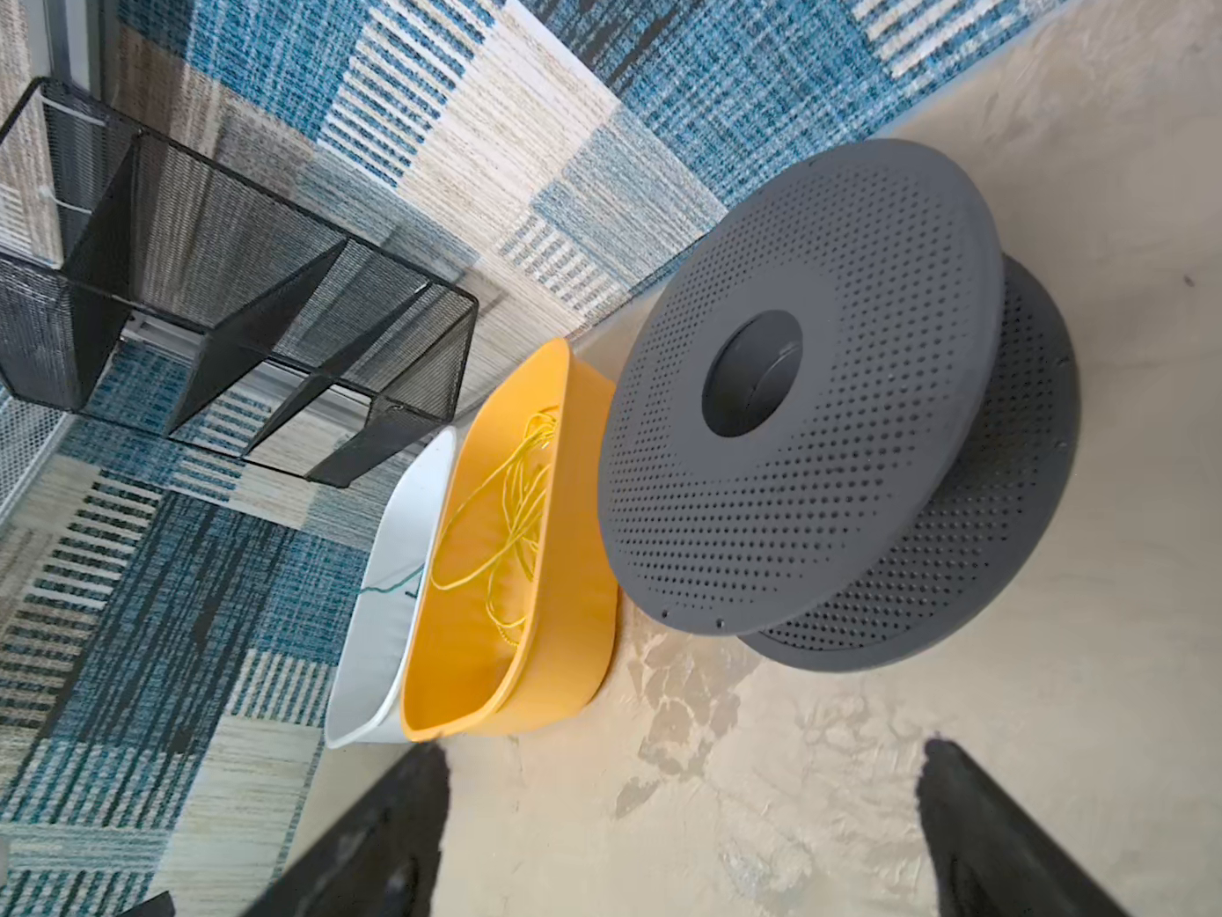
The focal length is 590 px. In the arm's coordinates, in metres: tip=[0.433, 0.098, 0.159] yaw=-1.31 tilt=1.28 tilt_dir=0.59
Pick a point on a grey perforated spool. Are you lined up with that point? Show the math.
Grey perforated spool: at (799, 395)
Where the gripper would land if lowered vertically: (1038, 849)
Offset right in the picture: about -0.011 m
Offset up in the picture: about 0.129 m
Picture right, in the arm's axes = (cos(yaw), sin(yaw)) = (cos(-1.31), sin(-1.31)) = (0.258, -0.966)
Picture up, in the arm's axes = (-sin(yaw), cos(yaw)) = (0.966, 0.258)
Move = offset right * picture right + offset up * picture up = -0.011 * (0.258, -0.966) + 0.129 * (0.966, 0.258) = (0.122, 0.044) m
Target = tip + move = (0.433, 0.098) + (0.122, 0.044) = (0.555, 0.142) m
Length of the move = sqrt(0.122^2 + 0.044^2) = 0.130 m
Lined up (within 0.02 m)? 0.130 >= 0.02, so no
